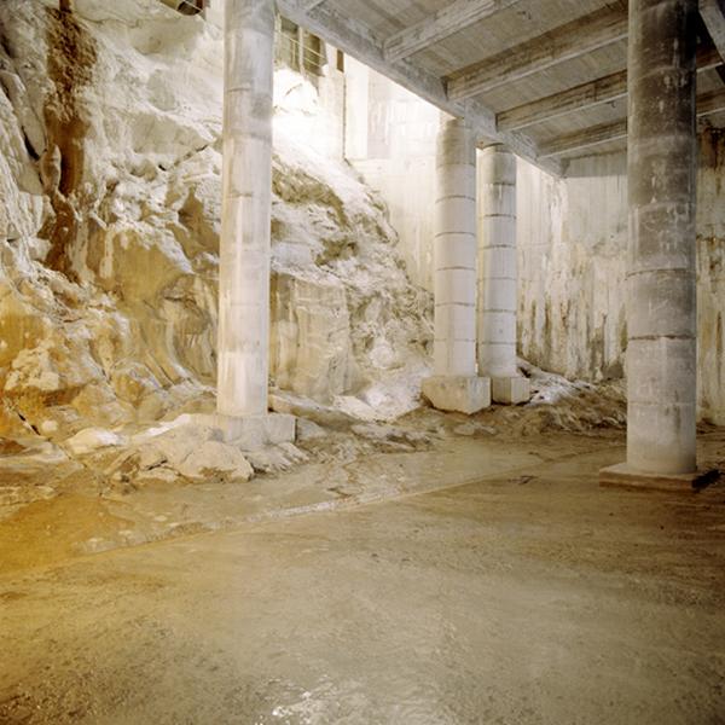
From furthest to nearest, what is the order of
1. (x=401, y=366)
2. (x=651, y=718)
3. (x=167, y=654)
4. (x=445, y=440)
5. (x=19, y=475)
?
(x=401, y=366)
(x=445, y=440)
(x=19, y=475)
(x=167, y=654)
(x=651, y=718)

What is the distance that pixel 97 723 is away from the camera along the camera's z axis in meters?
2.28

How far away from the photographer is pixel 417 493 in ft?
22.0

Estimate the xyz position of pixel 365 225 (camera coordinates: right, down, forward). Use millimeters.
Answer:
(84, -3821, 16297)

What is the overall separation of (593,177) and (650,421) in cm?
1127

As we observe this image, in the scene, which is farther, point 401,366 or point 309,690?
point 401,366

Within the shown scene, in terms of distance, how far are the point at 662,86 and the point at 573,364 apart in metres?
10.1

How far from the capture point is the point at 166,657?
2.75m

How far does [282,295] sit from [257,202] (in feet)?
10.7

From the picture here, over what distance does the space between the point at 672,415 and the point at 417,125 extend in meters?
13.3

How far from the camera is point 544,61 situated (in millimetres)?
11406

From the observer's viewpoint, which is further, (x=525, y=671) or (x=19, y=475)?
(x=19, y=475)

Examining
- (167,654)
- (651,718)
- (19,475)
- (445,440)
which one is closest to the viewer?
(651,718)

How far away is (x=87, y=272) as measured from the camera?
35.6ft

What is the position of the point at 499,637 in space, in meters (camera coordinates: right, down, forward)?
(0.69, 1.39, 2.95)

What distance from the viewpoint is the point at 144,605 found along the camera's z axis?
3.36 metres

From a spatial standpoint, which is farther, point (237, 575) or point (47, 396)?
point (47, 396)

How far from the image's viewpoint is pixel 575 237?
1648 cm

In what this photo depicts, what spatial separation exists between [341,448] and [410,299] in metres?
8.00

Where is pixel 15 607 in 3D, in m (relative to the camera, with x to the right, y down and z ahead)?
(-1.98, 1.40, 3.34)

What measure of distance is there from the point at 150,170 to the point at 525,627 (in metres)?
12.1

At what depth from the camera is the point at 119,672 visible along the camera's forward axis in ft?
8.65

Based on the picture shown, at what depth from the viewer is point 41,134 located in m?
10.7
